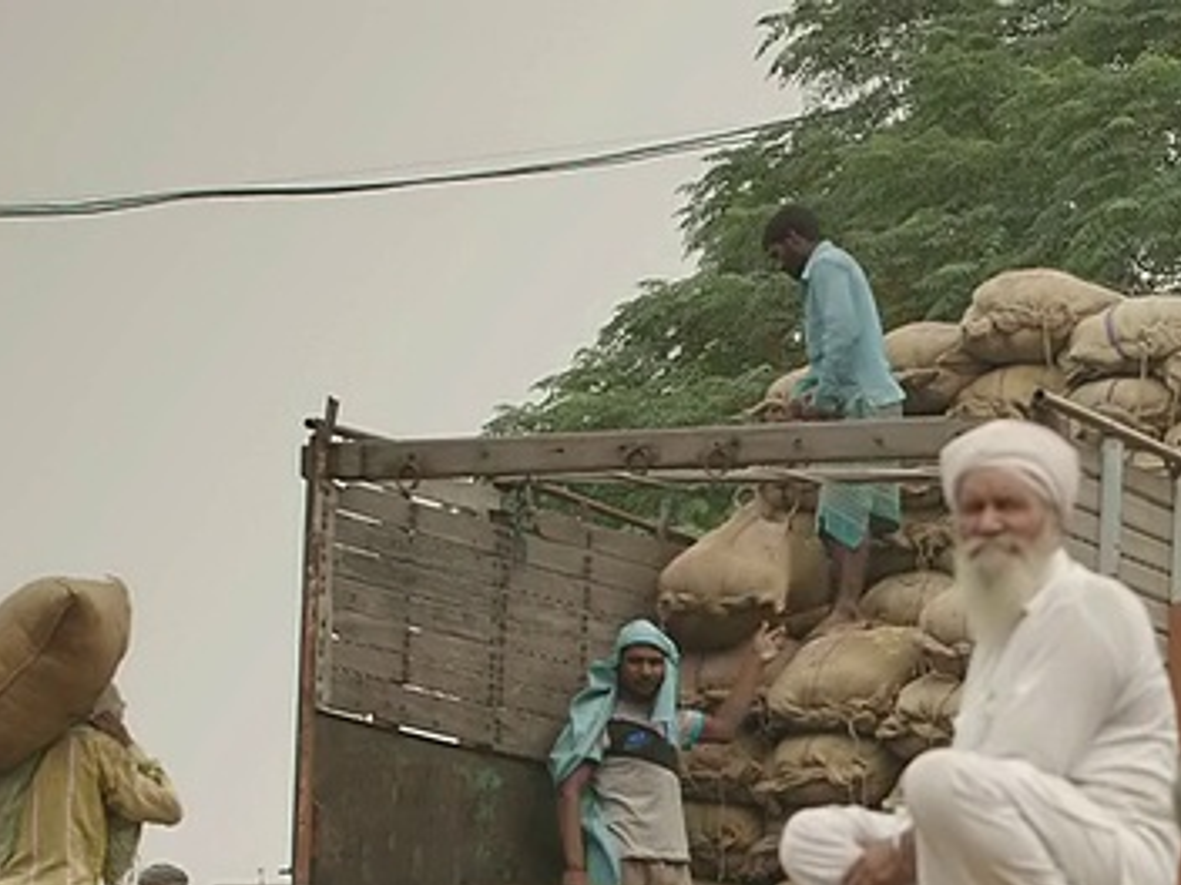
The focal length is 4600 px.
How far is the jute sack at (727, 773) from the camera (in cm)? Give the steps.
Edges: (683, 757), (766, 757)
Physical span ≈ 23.1 cm
Apparent span = 766 − 683 = 83 px
Depth = focal length × physical span / apparent span = 4600 × 23.1 / 83 = 1280.2 cm
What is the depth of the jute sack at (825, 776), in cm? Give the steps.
Edges: (757, 776), (899, 765)
Physical span ≈ 38.8 cm
Apparent span = √((899 − 757)² + (776 − 765)²) = 142 px
Depth = focal length × physical span / apparent span = 4600 × 38.8 / 142 = 1256.9 cm
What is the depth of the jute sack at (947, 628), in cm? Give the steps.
Edges: (948, 580), (959, 679)
Physical span ≈ 26.4 cm
Apparent span = √((959 − 948)² + (679 − 580)²) = 100 px
Depth = focal length × physical span / apparent span = 4600 × 26.4 / 100 = 1214.4 cm
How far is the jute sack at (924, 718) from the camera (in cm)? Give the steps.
Edges: (876, 731), (953, 731)
Physical span ≈ 20.8 cm
Apparent span = 953 − 876 = 77 px
Depth = focal length × physical span / apparent span = 4600 × 20.8 / 77 = 1242.6 cm
